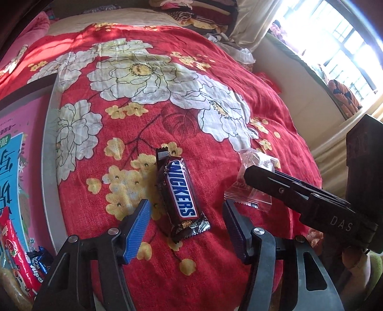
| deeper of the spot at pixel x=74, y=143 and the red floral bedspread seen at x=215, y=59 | the red floral bedspread seen at x=215, y=59 |
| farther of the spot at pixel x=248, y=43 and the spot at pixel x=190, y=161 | the spot at pixel x=248, y=43 |
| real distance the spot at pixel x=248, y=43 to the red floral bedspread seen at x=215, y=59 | 1370 mm |
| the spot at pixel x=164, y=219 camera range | 125 mm |
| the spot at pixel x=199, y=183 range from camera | 147 mm |
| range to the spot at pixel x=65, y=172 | 107 mm |
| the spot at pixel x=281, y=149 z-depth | 222 mm |
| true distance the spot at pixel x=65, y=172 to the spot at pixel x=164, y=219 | 109 mm |
